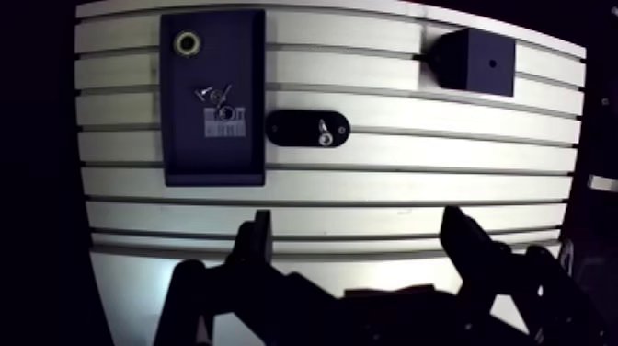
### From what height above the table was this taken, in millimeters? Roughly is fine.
The camera is at 440 mm.

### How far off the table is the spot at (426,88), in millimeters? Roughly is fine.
It's 0 mm up.

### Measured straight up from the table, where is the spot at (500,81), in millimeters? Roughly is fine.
Its height is 72 mm.

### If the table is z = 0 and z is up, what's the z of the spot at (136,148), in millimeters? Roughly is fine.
It's 0 mm up.

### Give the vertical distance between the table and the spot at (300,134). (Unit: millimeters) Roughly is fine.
Its height is 15 mm.

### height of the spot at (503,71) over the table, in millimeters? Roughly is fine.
Its height is 72 mm.

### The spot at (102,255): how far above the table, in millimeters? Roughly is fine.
Its height is 15 mm.

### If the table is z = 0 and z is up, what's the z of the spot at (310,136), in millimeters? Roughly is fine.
Its height is 17 mm.

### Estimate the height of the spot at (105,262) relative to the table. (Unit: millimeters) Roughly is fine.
It's 16 mm up.

